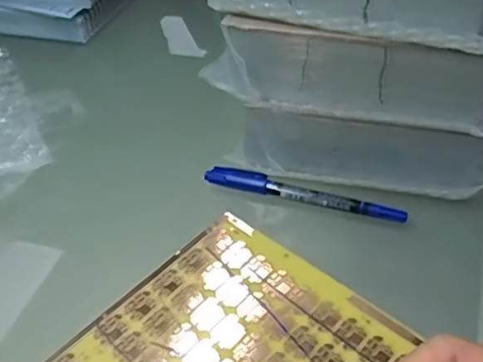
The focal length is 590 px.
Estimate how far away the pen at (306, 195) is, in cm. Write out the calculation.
Edge pixels: (205, 173), (408, 214)
Real size parallel to the image plane ≈ 13.9 cm
Apparent size = √((408 - 205)² + (214 - 173)²) = 207 px
Depth = focal length × real size / apparent size = 590 × 13.9 / 207 = 39.6 cm
